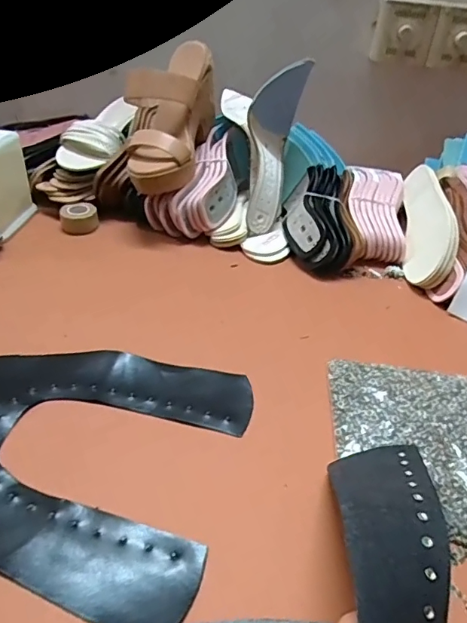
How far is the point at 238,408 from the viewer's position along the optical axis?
0.433 m

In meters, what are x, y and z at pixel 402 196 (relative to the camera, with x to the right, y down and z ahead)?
(0.249, -0.169, 0.722)

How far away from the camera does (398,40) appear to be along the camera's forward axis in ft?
2.481

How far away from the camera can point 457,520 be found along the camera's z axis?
35.9cm

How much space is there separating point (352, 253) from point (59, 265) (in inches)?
14.41

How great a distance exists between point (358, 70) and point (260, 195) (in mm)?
337

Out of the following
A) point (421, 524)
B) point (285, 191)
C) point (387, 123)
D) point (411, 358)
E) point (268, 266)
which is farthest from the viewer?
point (387, 123)

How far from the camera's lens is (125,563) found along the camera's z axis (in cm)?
31.6

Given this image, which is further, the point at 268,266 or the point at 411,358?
the point at 268,266

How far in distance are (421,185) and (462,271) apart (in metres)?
0.173

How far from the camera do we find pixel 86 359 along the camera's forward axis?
47.6cm

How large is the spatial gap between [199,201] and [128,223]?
118 millimetres

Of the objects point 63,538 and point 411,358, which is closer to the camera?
point 63,538

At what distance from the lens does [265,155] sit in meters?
0.679

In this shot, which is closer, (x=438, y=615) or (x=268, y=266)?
(x=438, y=615)

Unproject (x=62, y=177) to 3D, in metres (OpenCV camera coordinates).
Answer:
(-0.237, -0.185, 0.677)

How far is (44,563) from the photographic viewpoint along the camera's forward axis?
1.024 ft

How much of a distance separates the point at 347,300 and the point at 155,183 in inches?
11.09

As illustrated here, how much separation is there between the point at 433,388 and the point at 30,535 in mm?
357

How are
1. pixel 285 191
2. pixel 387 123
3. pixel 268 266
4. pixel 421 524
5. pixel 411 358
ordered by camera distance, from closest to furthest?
pixel 421 524 < pixel 411 358 < pixel 268 266 < pixel 285 191 < pixel 387 123

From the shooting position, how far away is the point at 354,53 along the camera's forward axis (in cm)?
80.2

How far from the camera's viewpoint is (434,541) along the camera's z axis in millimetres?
270

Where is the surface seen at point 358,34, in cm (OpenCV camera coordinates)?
(20.0, -44.2, 78.3)
